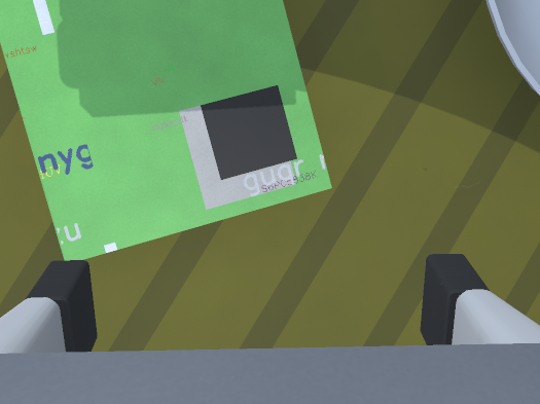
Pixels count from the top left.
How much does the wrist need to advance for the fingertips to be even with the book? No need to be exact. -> About 15 centimetres.
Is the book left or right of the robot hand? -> Left.
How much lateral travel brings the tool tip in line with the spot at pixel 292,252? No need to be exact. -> Right by 2 centimetres.
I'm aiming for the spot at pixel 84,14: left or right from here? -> Left.
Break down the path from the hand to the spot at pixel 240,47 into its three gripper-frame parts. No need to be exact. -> Left by 1 centimetre; up by 4 centimetres; forward by 16 centimetres.
